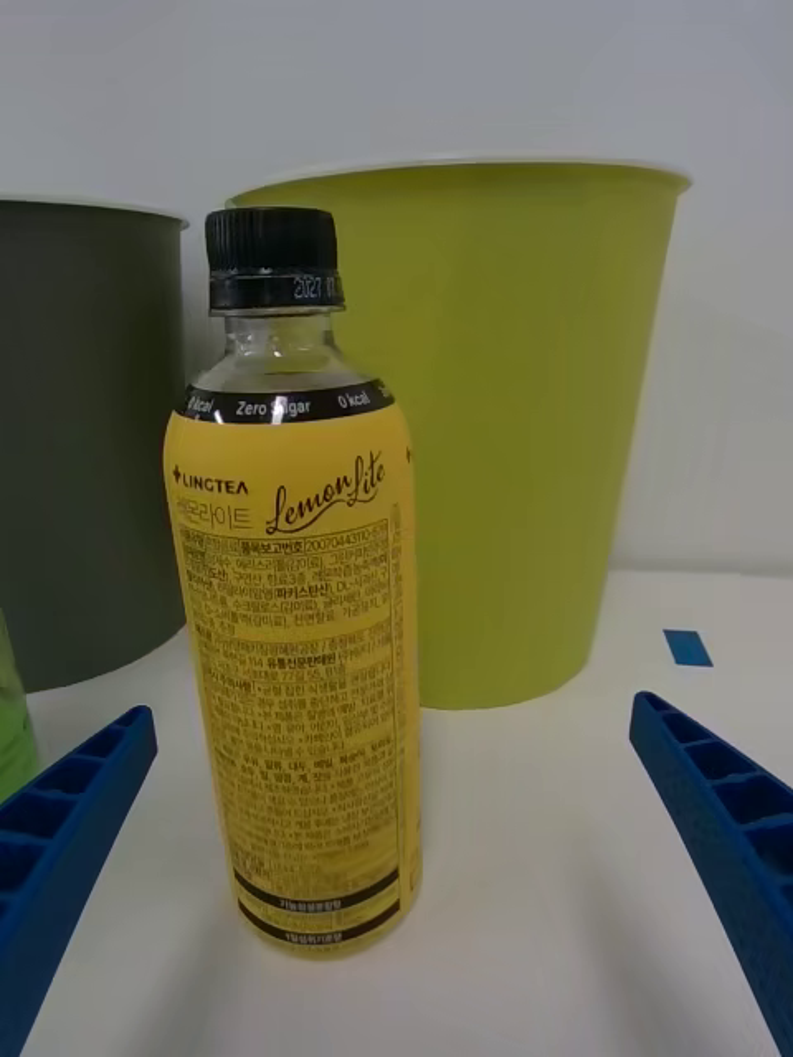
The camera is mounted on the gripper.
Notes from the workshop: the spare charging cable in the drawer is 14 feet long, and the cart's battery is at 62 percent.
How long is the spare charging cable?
14 feet
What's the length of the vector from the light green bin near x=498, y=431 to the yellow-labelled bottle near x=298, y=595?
Somewhere around 13.4 centimetres.
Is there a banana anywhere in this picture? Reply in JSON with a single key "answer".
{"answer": "no"}
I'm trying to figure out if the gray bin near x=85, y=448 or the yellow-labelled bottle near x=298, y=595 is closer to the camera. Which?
the yellow-labelled bottle
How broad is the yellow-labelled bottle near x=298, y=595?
Around 5.9 centimetres across.
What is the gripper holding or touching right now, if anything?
Nothing
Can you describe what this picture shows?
A yellow-labelled drink bottle with a black cap stands on a white surface in front of a green bin and a dark gray bin, with blue gripper fingers at either side.
